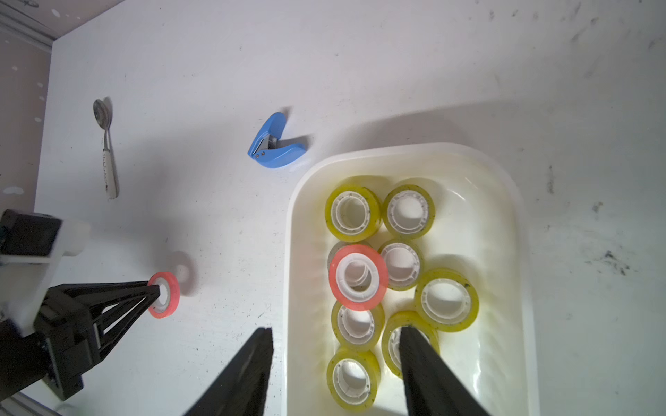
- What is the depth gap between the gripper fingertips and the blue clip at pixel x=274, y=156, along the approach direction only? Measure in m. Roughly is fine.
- 0.19 m
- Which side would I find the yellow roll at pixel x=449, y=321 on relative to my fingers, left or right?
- right
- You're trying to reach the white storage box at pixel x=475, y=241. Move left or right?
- right
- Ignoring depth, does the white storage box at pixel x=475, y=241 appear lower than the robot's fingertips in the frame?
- no
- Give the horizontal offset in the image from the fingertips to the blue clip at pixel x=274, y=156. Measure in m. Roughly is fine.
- left: 0.07 m
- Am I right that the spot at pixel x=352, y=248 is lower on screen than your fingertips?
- no
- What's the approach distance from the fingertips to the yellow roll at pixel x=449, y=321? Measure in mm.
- 67 mm
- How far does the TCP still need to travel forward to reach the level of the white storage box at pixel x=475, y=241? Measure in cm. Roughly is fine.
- 10 cm
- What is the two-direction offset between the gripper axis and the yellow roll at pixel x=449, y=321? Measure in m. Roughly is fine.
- right: 0.09 m, down: 0.07 m
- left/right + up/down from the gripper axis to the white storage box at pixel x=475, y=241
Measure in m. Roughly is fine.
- right: 0.12 m, down: 0.03 m
